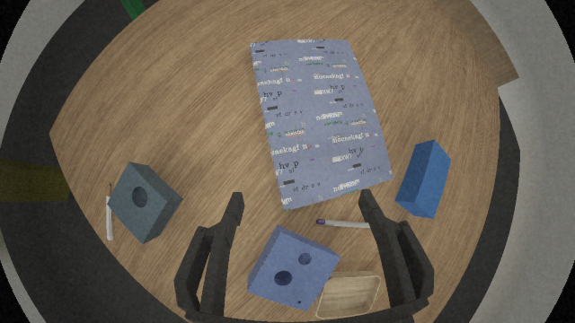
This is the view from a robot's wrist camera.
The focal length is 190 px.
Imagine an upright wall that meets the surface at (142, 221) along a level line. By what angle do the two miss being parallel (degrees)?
90

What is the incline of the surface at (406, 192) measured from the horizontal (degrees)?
90

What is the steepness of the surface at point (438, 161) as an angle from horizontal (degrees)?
0

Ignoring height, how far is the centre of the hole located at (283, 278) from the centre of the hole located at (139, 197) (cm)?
18.8

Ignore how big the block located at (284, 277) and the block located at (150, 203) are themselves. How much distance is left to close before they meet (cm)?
12.3

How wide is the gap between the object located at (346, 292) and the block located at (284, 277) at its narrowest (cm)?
1.1

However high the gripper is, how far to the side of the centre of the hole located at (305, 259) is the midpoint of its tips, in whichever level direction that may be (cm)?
7.5

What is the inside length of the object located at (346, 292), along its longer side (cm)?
9.4

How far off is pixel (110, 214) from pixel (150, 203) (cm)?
12.0

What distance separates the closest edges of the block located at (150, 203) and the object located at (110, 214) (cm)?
3.0

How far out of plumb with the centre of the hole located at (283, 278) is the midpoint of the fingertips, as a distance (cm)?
9.9

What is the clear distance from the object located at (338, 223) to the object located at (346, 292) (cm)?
7.1

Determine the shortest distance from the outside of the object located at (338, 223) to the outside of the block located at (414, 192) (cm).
4.7

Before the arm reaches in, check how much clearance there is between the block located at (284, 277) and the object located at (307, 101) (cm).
2.1

